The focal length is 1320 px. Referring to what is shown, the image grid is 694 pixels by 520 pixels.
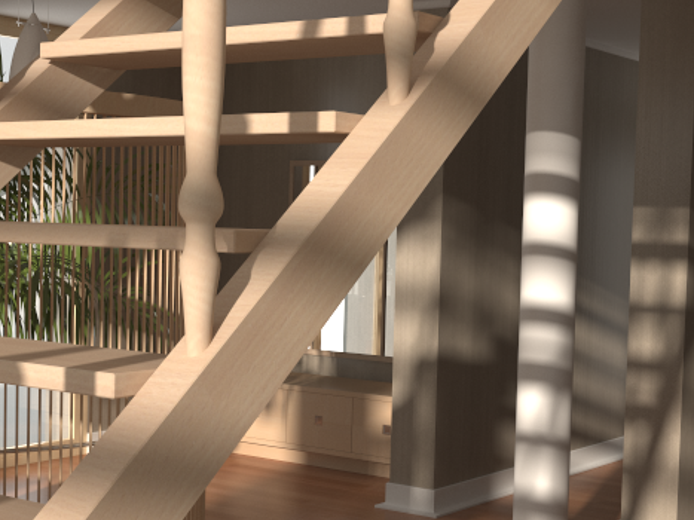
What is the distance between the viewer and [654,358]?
5.53 metres

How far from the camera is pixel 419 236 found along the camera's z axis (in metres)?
6.22

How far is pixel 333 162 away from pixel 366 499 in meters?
4.82

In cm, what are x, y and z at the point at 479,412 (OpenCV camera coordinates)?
(66, 76, 650)

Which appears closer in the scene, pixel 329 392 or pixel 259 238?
pixel 259 238

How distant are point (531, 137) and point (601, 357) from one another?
3.14 metres

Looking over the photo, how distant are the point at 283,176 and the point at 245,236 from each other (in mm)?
6364

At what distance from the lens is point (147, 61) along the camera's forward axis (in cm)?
254

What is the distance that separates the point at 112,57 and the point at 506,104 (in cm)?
431

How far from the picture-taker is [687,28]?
5.44m

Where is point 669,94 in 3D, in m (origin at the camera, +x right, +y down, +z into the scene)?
(1.34, -0.69, 5.49)

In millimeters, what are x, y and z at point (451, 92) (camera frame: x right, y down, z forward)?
(156, -250, 1984)

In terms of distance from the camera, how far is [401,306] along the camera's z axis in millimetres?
6276

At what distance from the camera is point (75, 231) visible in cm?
188

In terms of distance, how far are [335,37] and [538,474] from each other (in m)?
2.93

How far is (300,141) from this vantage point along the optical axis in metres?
2.12

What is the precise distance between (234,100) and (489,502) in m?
3.18

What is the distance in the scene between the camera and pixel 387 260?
7601mm

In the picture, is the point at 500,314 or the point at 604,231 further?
the point at 604,231

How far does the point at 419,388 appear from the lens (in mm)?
6219

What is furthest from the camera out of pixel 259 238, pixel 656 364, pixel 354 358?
pixel 354 358

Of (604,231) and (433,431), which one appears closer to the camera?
(433,431)

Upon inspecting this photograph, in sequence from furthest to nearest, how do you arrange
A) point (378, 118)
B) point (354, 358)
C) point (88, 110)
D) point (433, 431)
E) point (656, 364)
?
1. point (354, 358)
2. point (433, 431)
3. point (656, 364)
4. point (88, 110)
5. point (378, 118)
